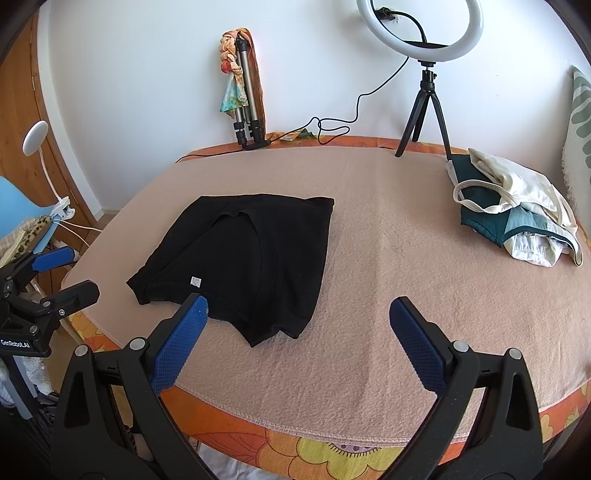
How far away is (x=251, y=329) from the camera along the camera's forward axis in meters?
0.193

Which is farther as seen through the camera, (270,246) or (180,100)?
(180,100)

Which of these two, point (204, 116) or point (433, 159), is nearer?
point (433, 159)

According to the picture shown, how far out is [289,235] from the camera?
25.4 centimetres

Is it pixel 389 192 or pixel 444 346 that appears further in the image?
pixel 389 192

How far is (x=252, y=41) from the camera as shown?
40.4 cm

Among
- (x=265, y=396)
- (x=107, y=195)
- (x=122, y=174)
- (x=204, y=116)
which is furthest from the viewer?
(x=107, y=195)

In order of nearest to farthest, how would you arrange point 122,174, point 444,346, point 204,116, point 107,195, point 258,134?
1. point 444,346
2. point 258,134
3. point 204,116
4. point 122,174
5. point 107,195

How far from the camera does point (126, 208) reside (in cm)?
47.4

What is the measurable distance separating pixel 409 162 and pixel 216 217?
37.9 cm

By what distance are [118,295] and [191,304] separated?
0.918 feet

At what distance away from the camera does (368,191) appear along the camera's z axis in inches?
13.61

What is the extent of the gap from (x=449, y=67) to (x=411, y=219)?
0.428 metres

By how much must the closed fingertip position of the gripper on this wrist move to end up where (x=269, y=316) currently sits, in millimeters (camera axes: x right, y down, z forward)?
(-24, 37, 61)

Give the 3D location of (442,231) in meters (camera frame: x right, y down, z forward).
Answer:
(0.194, -0.002, 0.259)

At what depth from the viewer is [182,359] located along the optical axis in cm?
7.4

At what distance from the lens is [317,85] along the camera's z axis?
0.480 meters

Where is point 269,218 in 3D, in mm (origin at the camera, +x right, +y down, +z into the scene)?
(-31, -18, 272)

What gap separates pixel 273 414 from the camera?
140 millimetres

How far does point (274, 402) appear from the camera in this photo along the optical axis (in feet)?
0.488

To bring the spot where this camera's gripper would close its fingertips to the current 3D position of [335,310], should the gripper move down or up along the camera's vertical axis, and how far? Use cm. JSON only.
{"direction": "down", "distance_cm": 3.7}

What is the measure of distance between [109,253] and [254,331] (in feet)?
1.218

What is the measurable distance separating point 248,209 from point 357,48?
46.0 cm

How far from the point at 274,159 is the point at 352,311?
38.6cm

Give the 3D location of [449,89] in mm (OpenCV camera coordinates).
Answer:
(371, -348, 373)

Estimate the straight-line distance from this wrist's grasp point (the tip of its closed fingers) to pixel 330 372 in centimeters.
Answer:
9.1

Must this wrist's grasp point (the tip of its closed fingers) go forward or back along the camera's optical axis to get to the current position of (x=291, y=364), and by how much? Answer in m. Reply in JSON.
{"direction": "forward", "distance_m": 0.044}
